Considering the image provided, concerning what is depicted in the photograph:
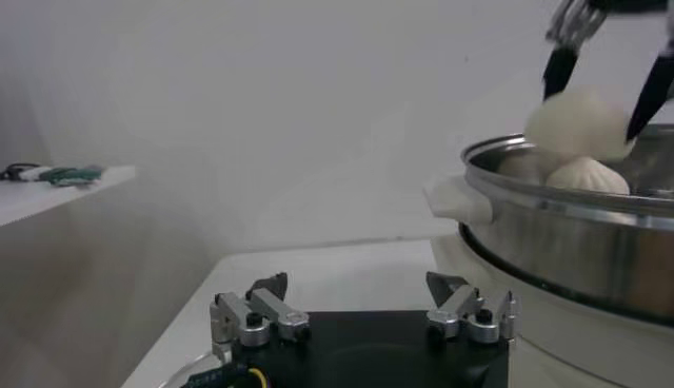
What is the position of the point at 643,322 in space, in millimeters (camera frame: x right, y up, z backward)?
(168, -69, -189)

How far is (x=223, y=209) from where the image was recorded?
2.235ft

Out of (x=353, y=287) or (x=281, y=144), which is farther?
(x=281, y=144)

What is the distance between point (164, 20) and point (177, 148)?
21.7 cm

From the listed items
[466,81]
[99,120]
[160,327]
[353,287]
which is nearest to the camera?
[353,287]

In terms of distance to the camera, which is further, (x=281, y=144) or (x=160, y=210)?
(x=160, y=210)

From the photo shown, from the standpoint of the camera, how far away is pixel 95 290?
29.46 inches

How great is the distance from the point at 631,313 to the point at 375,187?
481mm

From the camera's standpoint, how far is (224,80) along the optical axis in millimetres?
607

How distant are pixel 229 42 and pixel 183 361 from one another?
0.492 m

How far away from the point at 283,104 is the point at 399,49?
0.220m

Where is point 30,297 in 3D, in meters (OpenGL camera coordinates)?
(-0.688, -0.222, -0.759)

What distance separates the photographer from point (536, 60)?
577mm

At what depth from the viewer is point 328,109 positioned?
616mm

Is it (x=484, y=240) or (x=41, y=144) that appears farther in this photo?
(x=41, y=144)

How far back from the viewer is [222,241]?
70.3 cm

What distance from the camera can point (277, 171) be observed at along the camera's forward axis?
65.4cm

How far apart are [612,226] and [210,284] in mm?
570

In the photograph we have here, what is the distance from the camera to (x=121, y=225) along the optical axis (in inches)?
27.50

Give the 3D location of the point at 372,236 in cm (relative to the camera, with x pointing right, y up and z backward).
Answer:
(6.3, -7.8, -68.8)

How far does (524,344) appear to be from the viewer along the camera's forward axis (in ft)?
0.865

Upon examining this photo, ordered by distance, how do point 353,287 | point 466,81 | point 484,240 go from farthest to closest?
point 466,81
point 353,287
point 484,240

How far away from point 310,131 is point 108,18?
388 mm
